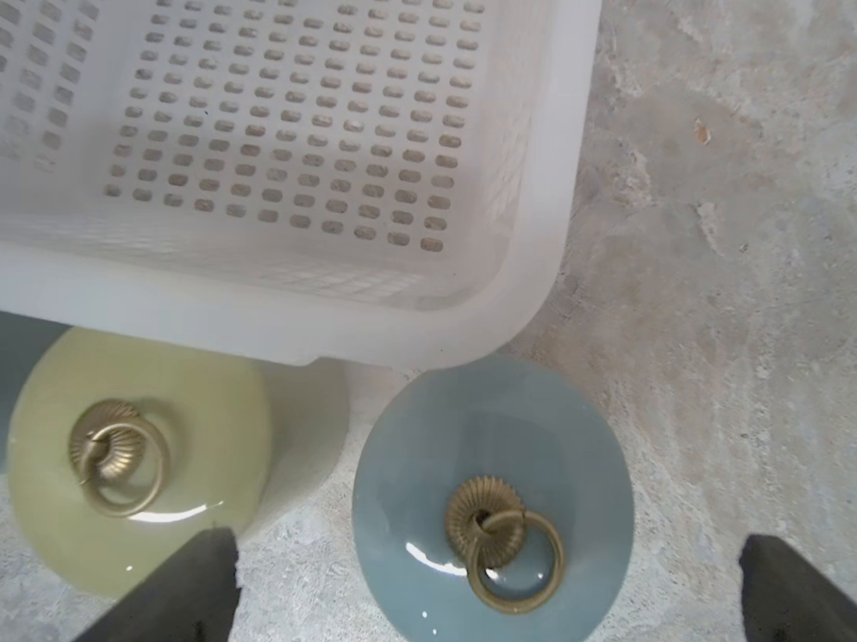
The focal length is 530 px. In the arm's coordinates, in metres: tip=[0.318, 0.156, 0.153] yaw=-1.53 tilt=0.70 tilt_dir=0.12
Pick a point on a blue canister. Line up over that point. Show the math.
Blue canister: pixel (494, 515)
Going straight down, the gripper lands at: (500, 500)
Offset right in the image ≈ -0.002 m
Offset up in the image ≈ -0.003 m
Image right, in the arm's axes = (cos(yaw), sin(yaw)) = (cos(-1.53), sin(-1.53)) = (0.041, -0.999)
Image up, in the arm's axes = (-sin(yaw), cos(yaw)) = (0.999, 0.041)
Move = offset right · image right + offset up · image up = -0.002 · (0.041, -0.999) + (-0.003) · (0.999, 0.041) = (-0.003, 0.002) m
Target = tip + move = (0.318, 0.156) + (-0.003, 0.002) = (0.315, 0.158) m
Length of the move = √((-0.003)² + 0.002²) = 0.004 m
Lined up before the move (within 0.02 m)? 0.004 < 0.02, so yes
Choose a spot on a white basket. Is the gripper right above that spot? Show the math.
White basket: pixel (211, 319)
Going straight down, the gripper lands at: (500, 500)
Offset right in the image ≈ -0.079 m
Offset up in the image ≈ 0.043 m
Image right, in the arm's axes = (cos(yaw), sin(yaw)) = (cos(-1.53), sin(-1.53)) = (0.041, -0.999)
Image up, in the arm's axes = (-sin(yaw), cos(yaw)) = (0.999, 0.041)
Move = offset right · image right + offset up · image up = -0.079 · (0.041, -0.999) + 0.043 · (0.999, 0.041) = (0.040, 0.081) m
Target = tip + move = (0.318, 0.156) + (0.040, 0.081) = (0.358, 0.237) m
Length of the move = √(0.040² + 0.081²) = 0.090 m
Lined up (within 0.02 m)? 0.090 ≥ 0.02, so no
